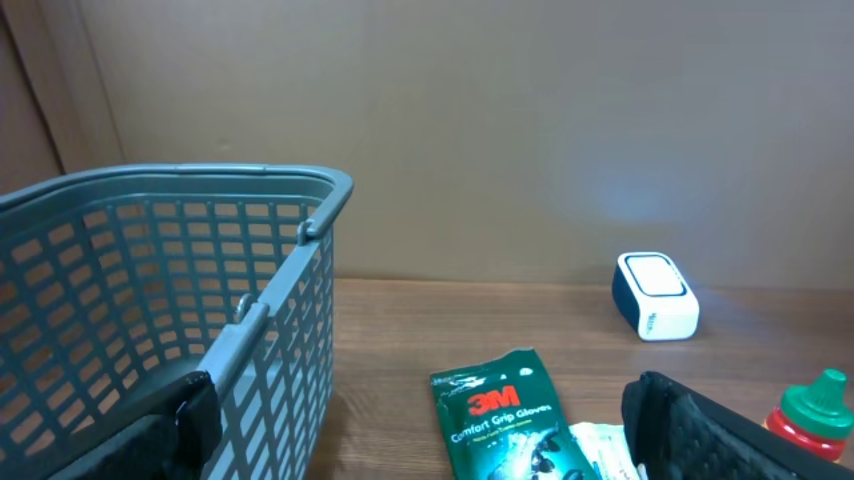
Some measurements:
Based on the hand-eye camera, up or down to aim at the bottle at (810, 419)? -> down
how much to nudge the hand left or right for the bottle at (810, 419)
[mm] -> right: 283 mm
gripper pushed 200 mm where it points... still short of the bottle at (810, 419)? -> no
